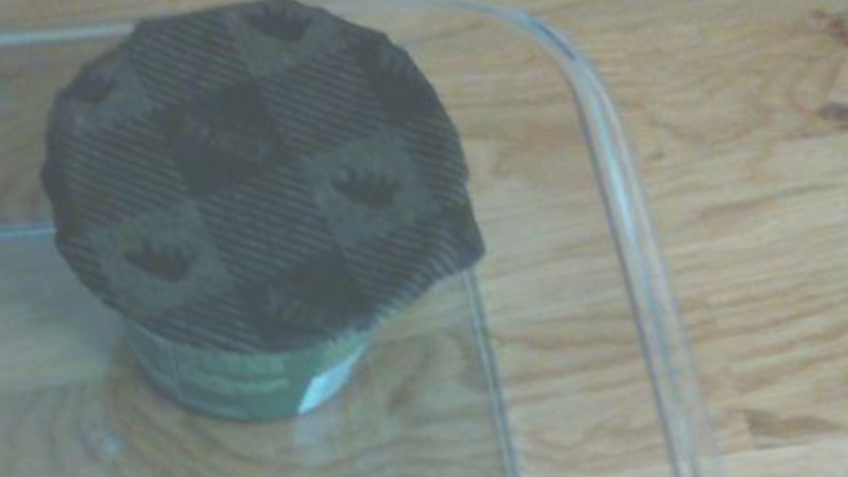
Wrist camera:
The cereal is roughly 9.2 centimeters across.
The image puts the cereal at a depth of 24.9 centimeters.
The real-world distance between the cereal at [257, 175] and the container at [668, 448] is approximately 15.8 centimeters.
